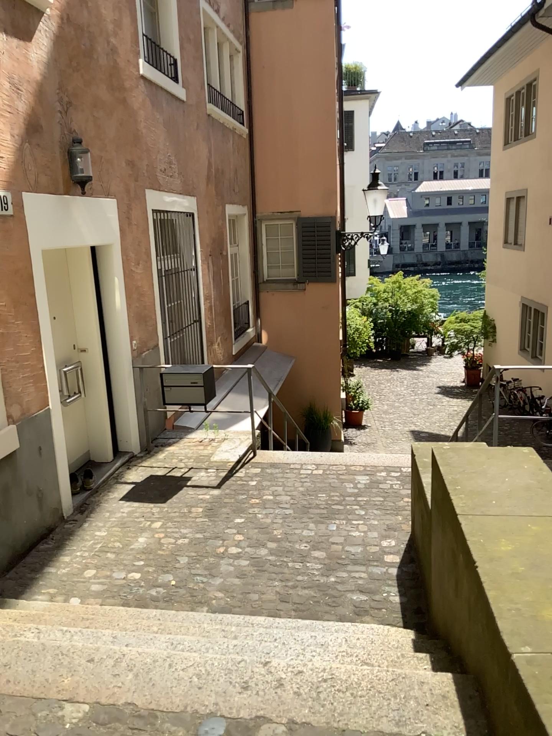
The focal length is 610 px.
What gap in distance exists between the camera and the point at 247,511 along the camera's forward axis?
187 inches

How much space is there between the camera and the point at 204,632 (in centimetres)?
256

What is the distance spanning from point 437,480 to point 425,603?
100 centimetres

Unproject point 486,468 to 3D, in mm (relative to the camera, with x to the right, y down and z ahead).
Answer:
(962, 474, 2816)

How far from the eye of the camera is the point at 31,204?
4492 mm

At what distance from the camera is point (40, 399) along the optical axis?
4270 mm

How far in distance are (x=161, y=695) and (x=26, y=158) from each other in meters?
3.55

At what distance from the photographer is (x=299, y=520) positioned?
4.57 metres

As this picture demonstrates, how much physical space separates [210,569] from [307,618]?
829mm

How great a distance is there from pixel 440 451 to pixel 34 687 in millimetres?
2013

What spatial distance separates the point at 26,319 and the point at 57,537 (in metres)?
1.57

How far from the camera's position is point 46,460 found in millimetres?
4367

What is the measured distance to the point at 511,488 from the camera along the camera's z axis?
259cm

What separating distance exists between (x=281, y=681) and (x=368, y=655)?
1.31ft

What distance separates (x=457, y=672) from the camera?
7.28 feet

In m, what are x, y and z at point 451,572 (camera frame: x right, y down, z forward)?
(0.69, 0.82, 2.44)

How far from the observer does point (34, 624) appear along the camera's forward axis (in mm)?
2537

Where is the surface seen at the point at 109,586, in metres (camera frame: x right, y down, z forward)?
(-1.03, 1.35, 3.74)
